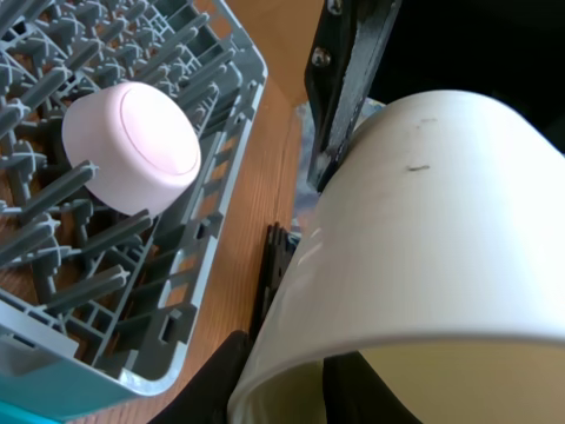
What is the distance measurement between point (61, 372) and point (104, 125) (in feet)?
0.57

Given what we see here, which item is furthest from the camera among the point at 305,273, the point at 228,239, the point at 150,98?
the point at 228,239

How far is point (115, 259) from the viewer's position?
345 millimetres

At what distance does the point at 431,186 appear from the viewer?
0.07 meters

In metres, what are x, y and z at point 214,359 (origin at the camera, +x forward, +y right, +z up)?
(0.075, -0.013, -0.029)

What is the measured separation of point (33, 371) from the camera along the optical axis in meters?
0.21

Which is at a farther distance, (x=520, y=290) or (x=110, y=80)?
(x=110, y=80)

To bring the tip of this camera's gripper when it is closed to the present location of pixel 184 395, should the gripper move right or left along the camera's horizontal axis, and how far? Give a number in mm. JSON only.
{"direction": "left", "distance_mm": 17}

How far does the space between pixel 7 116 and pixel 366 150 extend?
0.781 feet

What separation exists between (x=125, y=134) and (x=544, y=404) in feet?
0.96

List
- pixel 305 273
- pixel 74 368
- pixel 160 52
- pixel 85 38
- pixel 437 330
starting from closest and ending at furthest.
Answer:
pixel 437 330
pixel 305 273
pixel 74 368
pixel 85 38
pixel 160 52

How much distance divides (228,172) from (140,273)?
129mm

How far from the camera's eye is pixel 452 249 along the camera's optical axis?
0.196 feet

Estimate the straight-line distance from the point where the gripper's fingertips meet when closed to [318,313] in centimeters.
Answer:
3.9

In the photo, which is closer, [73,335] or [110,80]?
[73,335]

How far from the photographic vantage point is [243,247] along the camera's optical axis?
54.0 centimetres

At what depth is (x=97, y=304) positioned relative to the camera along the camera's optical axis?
0.31 m

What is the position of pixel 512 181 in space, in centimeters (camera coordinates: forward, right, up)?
(6.9, 4.2, 0.6)

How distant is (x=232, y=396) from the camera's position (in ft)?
0.22

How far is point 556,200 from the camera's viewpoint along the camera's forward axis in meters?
0.07

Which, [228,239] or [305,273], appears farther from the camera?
[228,239]

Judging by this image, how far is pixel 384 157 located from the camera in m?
0.09

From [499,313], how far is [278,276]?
1.628ft

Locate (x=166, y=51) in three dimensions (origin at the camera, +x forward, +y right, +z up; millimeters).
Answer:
(445, -135, 187)

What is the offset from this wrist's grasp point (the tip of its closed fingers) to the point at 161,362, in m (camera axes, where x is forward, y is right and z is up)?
(0.159, -0.080, -0.066)

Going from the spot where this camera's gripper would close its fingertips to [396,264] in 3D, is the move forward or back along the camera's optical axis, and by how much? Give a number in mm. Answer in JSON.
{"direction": "back", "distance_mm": 34}

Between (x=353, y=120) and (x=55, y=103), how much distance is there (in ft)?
1.11
